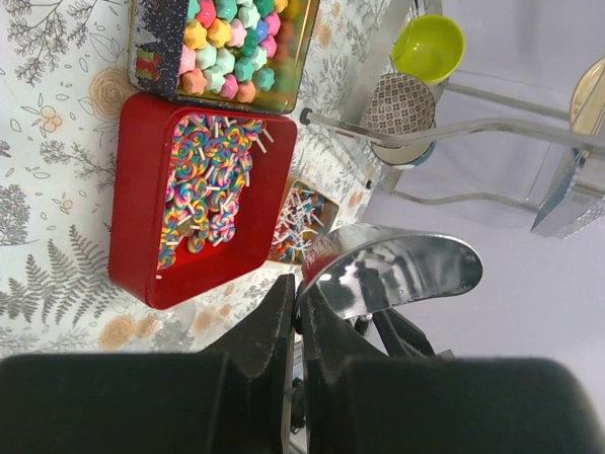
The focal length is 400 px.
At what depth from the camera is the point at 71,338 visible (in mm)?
357

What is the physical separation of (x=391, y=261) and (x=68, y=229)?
10.59 inches

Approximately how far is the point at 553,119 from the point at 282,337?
3.008 feet

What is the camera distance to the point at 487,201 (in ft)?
2.932

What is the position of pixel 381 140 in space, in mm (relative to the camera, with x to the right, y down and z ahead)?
(102, -111, 515)

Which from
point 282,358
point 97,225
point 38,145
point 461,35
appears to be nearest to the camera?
point 282,358

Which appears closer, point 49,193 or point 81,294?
point 49,193

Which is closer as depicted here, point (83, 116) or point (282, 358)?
point (282, 358)

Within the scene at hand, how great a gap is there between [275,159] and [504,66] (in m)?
0.655

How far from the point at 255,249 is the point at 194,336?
15.3 centimetres

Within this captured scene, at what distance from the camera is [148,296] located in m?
0.344

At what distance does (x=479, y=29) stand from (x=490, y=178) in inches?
12.20

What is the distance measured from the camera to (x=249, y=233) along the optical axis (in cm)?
49.5

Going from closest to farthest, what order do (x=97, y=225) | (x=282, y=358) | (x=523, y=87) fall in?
(x=282, y=358), (x=97, y=225), (x=523, y=87)

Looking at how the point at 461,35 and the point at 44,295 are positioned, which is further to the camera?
the point at 461,35

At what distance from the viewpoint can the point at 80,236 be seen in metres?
0.327

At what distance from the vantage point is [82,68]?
280 millimetres

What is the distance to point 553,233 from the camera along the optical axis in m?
0.685

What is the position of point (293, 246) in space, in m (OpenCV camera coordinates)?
(-0.015, 0.032, 0.645)

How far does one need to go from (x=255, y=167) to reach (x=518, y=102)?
0.648 meters

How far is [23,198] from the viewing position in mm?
278

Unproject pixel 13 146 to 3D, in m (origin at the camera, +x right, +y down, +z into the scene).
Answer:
(-0.191, -0.053, 0.260)

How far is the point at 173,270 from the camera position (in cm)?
42.5
